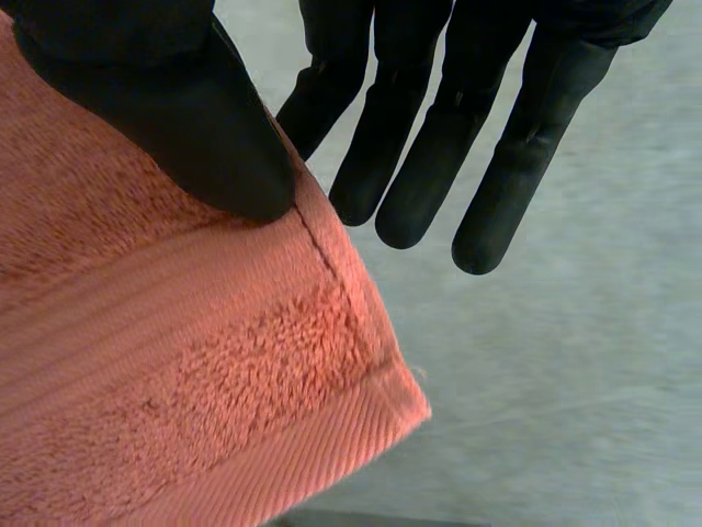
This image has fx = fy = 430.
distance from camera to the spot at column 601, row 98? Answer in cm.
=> 56.6 centimetres
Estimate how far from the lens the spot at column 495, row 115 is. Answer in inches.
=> 23.8 inches
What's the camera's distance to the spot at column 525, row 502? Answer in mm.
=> 1023 millimetres
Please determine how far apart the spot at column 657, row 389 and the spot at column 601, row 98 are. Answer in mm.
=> 547 millimetres
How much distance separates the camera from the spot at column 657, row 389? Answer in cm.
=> 77.9 centimetres
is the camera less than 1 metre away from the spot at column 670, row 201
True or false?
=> true
